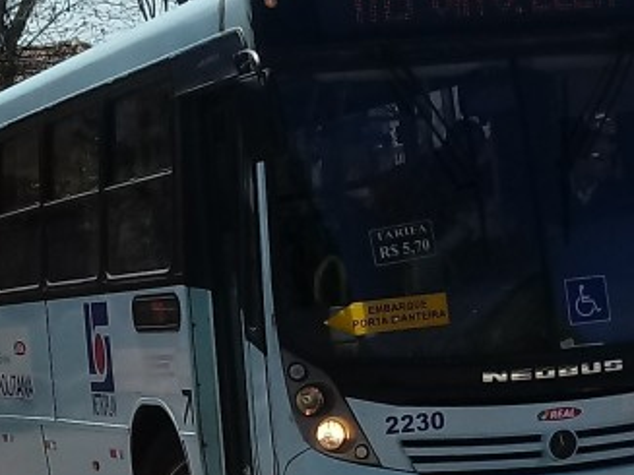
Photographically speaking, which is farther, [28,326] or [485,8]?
[28,326]

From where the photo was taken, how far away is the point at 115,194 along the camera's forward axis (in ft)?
35.4

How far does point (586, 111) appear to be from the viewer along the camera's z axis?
8758mm

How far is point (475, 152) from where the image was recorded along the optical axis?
339 inches

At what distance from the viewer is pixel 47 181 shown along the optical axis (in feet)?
39.7

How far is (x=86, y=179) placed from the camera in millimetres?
11321

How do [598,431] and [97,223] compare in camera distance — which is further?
[97,223]

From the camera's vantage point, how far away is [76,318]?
11.5 metres

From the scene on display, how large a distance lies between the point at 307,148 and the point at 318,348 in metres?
0.88

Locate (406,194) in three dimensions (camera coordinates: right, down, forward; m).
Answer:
(0.39, -0.19, 8.56)

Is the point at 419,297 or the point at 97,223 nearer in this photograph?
the point at 419,297

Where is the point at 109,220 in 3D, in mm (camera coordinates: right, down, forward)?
(-1154, -97, 10874)

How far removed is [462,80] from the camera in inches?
343

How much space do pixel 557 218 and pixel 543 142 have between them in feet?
1.13

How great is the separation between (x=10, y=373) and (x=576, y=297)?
223 inches

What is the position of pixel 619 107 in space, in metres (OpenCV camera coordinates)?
(1.36, -0.59, 8.81)

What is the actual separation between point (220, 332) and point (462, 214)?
147cm

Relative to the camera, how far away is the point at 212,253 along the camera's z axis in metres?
9.42

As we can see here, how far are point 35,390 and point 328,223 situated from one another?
4583 millimetres

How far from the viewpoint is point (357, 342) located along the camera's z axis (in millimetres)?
8466

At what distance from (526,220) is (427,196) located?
1.46 ft
